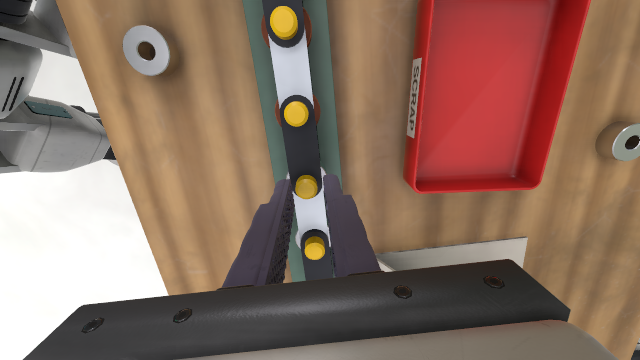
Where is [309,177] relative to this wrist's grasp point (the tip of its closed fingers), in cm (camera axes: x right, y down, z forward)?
(0.0, -1.1, 1.8)

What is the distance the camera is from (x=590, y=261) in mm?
337

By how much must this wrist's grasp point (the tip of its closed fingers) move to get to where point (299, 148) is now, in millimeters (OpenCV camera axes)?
(-9, -36, 16)

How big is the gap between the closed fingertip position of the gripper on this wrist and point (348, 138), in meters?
0.092

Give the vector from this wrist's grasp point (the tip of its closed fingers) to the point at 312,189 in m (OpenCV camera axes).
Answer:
(0.003, -0.001, 0.014)

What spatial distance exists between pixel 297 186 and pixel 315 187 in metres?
0.015

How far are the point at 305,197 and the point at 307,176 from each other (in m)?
0.019

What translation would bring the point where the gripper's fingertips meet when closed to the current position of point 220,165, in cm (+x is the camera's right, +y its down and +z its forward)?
(-9.8, -2.4, 7.1)

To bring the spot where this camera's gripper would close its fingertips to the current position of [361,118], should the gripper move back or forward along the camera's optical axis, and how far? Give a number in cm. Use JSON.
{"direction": "forward", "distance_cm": 5.9}

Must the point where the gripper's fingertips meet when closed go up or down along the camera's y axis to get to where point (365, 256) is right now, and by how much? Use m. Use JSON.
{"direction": "down", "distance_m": 0.021}

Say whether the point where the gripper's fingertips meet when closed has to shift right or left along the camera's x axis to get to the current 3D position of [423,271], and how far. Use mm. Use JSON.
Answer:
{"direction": "right", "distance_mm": 39}

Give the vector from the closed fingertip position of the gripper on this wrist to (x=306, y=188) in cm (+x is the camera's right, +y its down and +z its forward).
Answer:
(-0.2, -0.1, 1.4)

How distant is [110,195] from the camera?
1214mm

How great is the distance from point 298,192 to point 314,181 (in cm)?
1.7

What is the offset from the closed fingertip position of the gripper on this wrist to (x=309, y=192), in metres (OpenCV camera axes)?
(0.000, 0.002, 0.015)

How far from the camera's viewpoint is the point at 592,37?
0.814 feet

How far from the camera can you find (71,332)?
67 millimetres

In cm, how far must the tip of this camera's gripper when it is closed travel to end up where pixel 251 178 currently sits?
10.2

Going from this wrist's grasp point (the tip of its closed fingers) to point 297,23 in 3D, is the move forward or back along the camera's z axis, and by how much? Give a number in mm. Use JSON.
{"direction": "back", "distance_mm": 23}

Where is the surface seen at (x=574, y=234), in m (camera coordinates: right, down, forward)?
(0.316, 0.068, 0.322)
